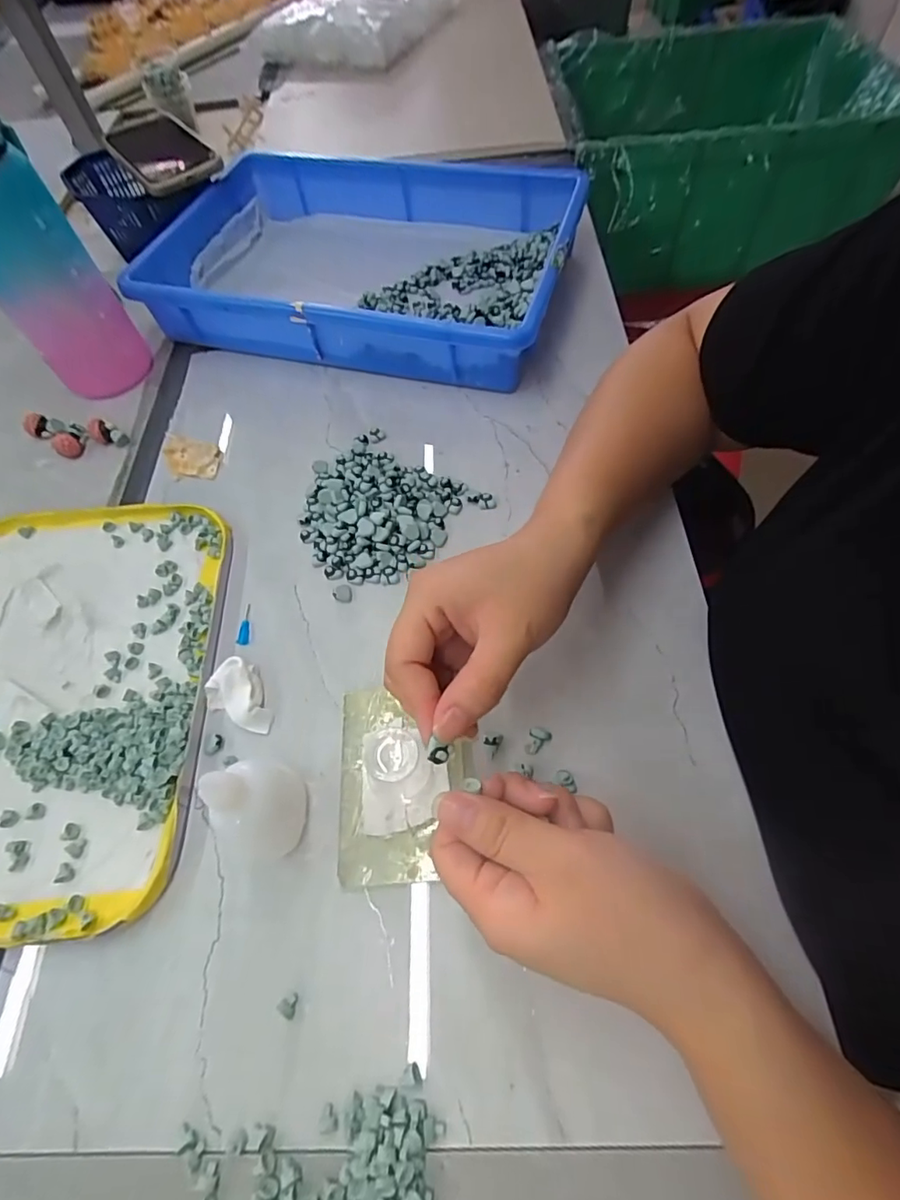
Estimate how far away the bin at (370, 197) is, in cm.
48.9
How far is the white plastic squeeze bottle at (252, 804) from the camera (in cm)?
26.1
